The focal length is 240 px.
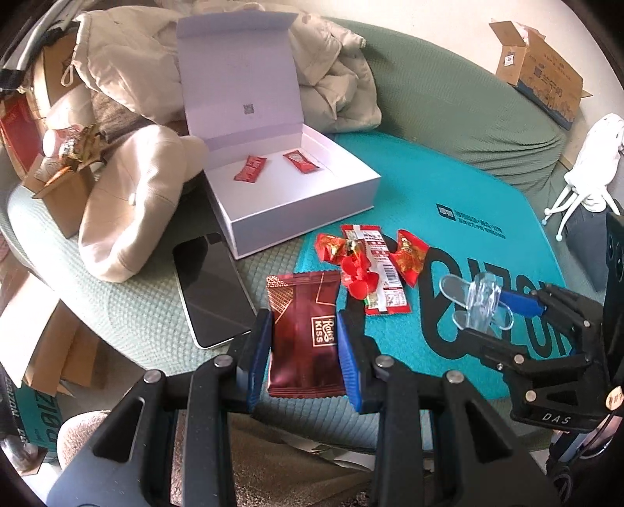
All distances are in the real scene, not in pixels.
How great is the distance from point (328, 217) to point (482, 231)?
0.312 m

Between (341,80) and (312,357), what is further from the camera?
(341,80)

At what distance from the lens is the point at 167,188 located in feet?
0.738

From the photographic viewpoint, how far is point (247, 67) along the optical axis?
327 millimetres

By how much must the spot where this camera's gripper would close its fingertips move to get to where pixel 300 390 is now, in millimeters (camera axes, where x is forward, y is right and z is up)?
(-33, -3, -28)

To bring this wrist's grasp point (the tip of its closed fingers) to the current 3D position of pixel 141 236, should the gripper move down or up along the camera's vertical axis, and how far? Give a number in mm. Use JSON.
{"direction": "up", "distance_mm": 54}

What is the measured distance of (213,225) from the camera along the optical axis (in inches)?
12.50

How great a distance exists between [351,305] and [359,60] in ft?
1.994

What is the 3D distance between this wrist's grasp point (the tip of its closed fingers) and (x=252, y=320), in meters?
0.131

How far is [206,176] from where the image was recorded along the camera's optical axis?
0.306m

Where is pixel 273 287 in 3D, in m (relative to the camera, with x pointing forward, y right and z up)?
(0.119, -0.017, -0.016)

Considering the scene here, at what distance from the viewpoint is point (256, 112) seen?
37.6 cm

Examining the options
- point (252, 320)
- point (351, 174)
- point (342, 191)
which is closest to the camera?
point (252, 320)

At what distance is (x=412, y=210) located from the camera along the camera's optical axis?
0.381 meters

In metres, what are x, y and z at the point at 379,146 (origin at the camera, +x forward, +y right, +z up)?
(0.529, 0.179, 0.266)

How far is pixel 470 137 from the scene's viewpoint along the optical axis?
0.521m

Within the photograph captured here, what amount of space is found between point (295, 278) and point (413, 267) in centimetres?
21.9

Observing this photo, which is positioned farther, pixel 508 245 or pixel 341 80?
pixel 341 80

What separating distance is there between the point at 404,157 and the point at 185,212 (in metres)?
0.492

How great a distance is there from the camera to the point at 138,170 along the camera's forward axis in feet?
0.866

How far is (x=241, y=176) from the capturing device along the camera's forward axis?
383mm

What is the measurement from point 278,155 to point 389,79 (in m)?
0.392

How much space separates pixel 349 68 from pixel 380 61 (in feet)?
0.287

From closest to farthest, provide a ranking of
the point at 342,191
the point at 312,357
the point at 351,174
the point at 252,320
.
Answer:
the point at 312,357, the point at 252,320, the point at 342,191, the point at 351,174

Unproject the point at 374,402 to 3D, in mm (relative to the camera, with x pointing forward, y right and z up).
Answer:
(63, 22, -47)

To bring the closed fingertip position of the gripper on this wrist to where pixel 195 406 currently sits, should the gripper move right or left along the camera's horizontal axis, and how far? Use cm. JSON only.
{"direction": "left", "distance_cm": 3.1}
